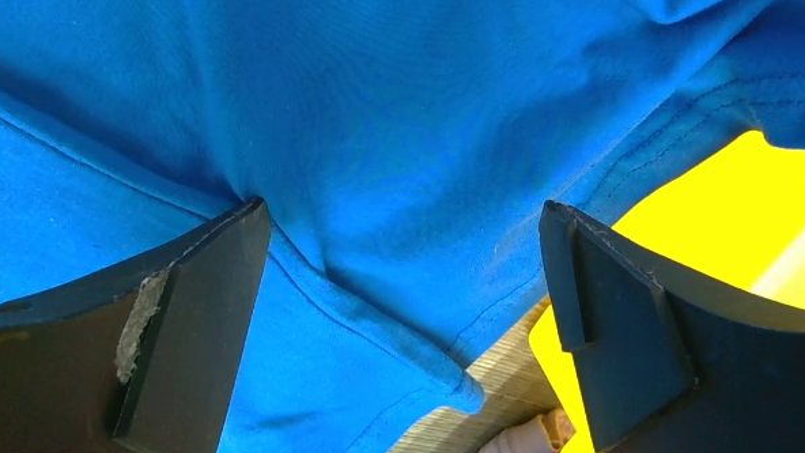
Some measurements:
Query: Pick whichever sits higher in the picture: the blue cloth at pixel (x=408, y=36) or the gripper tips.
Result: In the picture, the blue cloth at pixel (x=408, y=36) appears higher than the gripper tips.
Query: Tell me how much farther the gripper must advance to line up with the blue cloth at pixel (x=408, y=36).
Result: The axial distance from the jaws to the blue cloth at pixel (x=408, y=36) is 3.3 cm.
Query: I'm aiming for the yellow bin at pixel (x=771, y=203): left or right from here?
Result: Relative to my fingers, the yellow bin at pixel (x=771, y=203) is on my right.
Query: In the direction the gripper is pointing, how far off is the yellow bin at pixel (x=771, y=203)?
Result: Measured along the approach axis, the fingertips are short of the yellow bin at pixel (x=771, y=203) by 0.5 cm.
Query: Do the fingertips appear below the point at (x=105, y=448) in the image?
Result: No.
